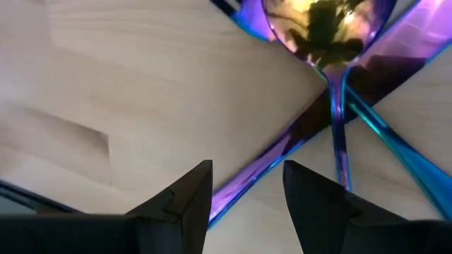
> Please state the horizontal and vertical adjustment that aligns the gripper's axis with the purple handle at pixel column 282, row 149.
0.7 inches right, 0.2 inches up
> If the gripper were to line up with the spoon bowl at pixel column 321, row 29, would it shift left or right?
A) left
B) right
B) right
> Report the distance the purple handle at pixel column 282, row 149 lies ahead of the fingertips along the gripper's heading.
0.3 inches
